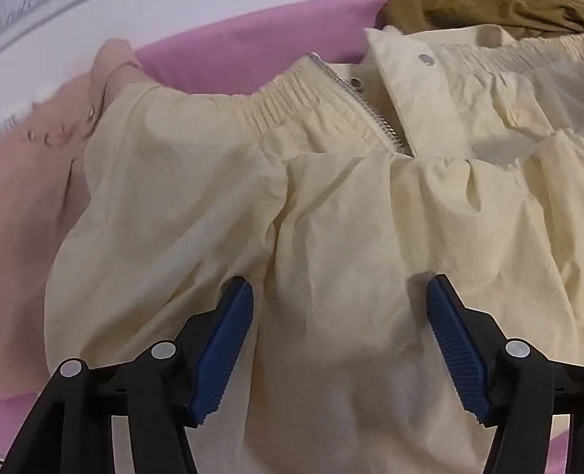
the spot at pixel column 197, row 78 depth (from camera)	27.7cm
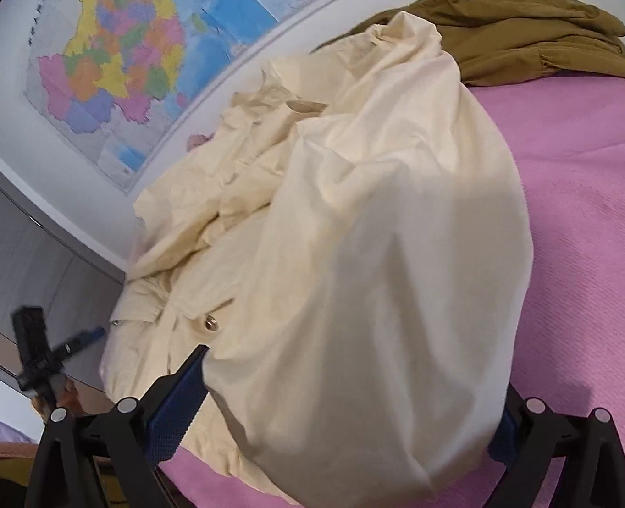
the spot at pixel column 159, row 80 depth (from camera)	47.0cm
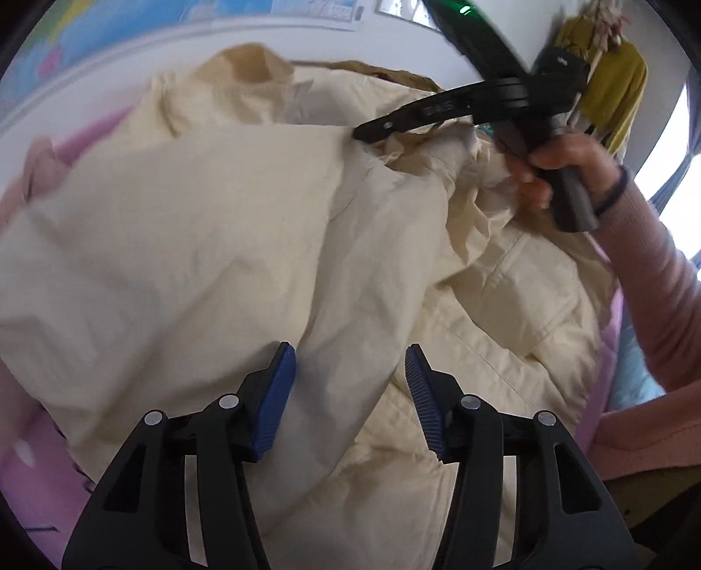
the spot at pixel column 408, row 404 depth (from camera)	12.8cm
